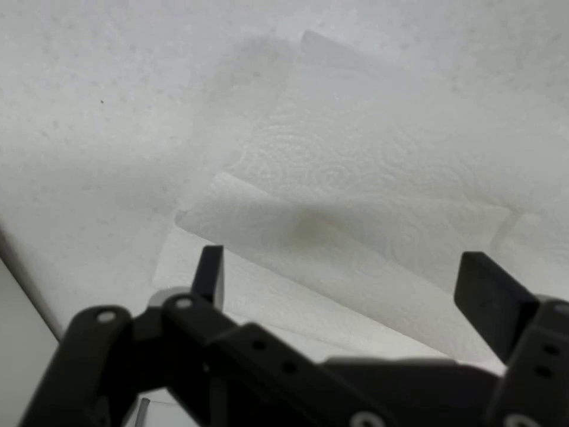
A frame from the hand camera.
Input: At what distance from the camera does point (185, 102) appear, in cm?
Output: 24.0
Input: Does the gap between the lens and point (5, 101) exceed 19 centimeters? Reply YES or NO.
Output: YES
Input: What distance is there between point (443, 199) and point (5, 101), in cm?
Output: 26.8
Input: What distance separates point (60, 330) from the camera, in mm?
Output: 459
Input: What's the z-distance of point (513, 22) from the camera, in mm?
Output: 198
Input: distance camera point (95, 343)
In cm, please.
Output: 9.7
